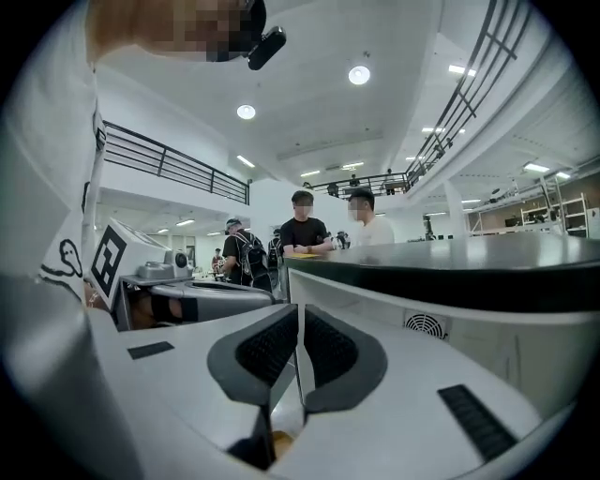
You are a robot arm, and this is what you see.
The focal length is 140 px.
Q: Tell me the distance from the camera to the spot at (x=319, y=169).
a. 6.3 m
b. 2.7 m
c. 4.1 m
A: a.
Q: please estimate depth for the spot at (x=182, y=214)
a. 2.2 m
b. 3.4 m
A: b.
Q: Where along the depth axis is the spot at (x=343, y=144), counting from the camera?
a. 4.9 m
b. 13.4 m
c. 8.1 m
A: a.
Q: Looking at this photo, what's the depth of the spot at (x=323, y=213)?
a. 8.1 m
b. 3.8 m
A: b.
